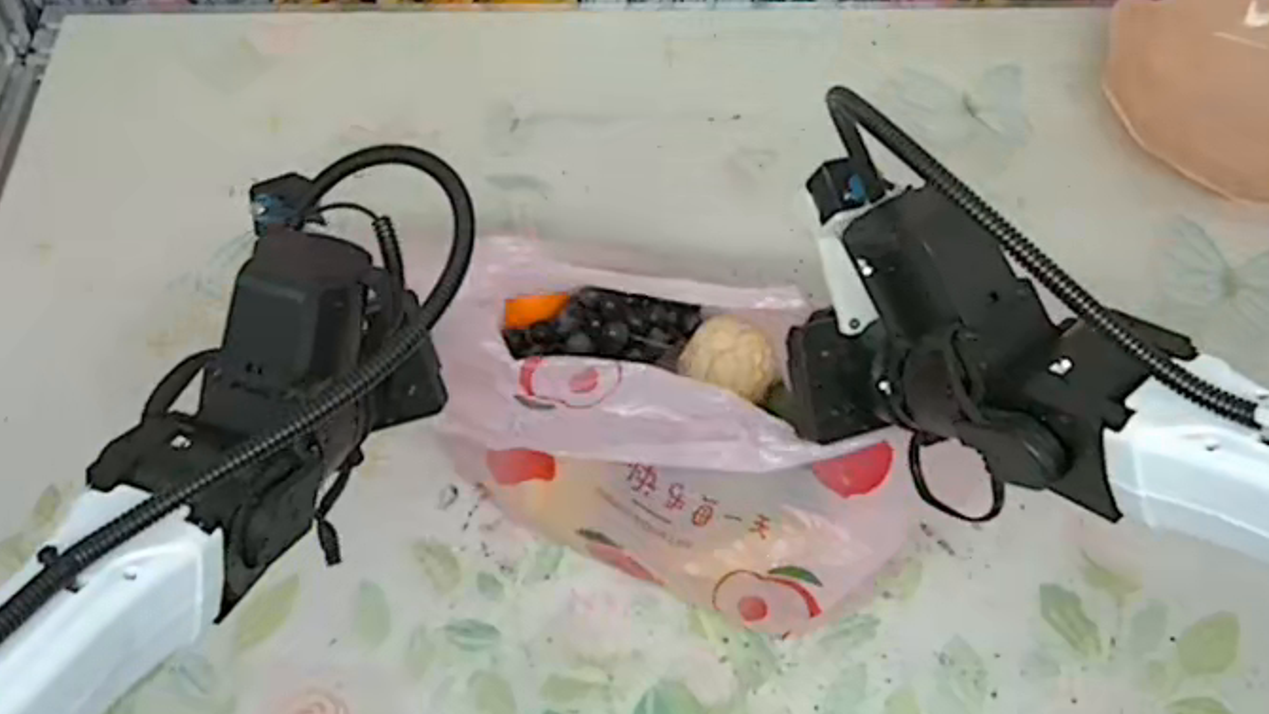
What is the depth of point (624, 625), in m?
0.907
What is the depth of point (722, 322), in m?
0.964
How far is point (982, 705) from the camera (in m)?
0.872
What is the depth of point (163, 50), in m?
1.227
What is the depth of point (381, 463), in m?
0.987
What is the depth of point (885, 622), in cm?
90.4
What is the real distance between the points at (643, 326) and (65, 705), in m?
0.514
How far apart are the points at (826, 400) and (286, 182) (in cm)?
31.3
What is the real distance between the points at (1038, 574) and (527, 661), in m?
0.328
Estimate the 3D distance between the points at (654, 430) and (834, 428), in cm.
10.4
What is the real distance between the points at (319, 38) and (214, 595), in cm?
72.6
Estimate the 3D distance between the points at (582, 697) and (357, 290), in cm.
34.9
